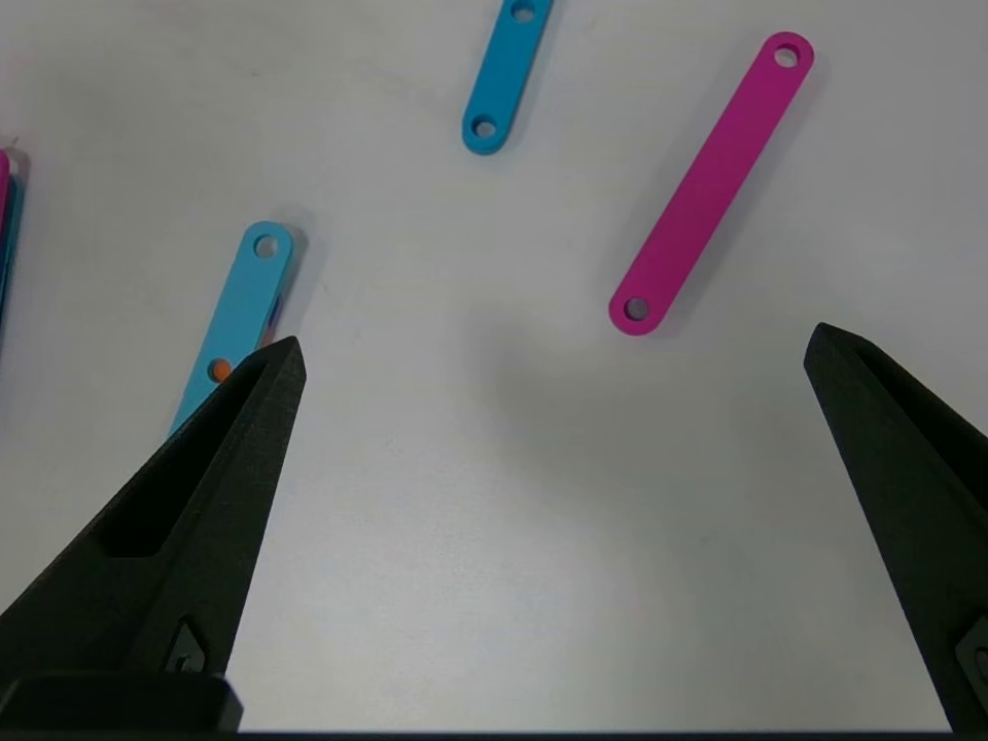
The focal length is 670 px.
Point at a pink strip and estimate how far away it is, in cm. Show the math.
Location: (771, 83)
Edges: (688, 170), (733, 197)
Apparent size = √((733 − 688)² + (197 − 170)²) = 52 px
True size ≈ 1.9 cm
Distance = focal length × true size / apparent size = 670 × 1.9 / 52 = 24.5 cm
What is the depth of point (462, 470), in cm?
25.1
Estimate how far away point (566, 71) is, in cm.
26.7
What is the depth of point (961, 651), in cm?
8.4
